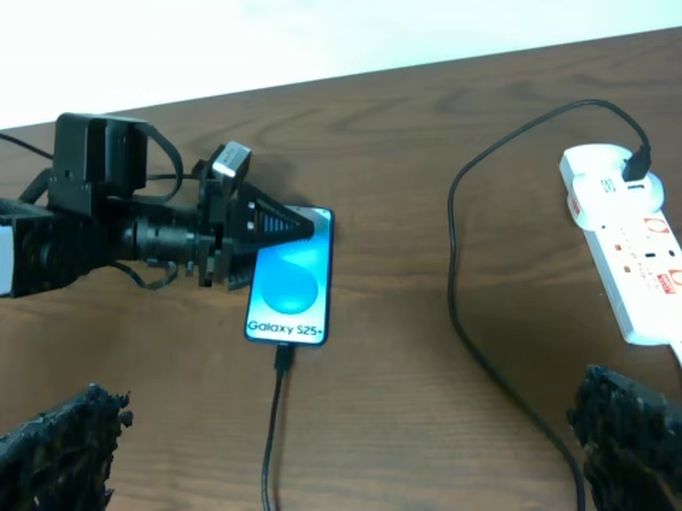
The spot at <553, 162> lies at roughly 503 mm from the camera.
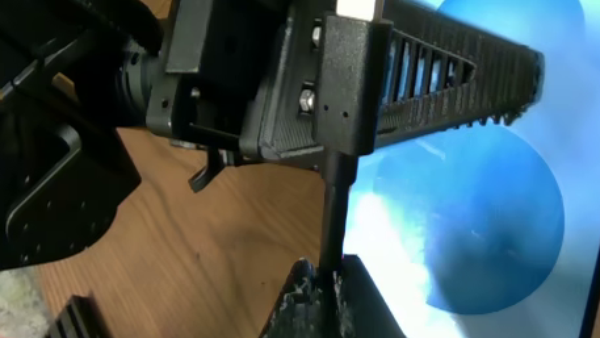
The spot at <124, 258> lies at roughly 526 mm from the camera.
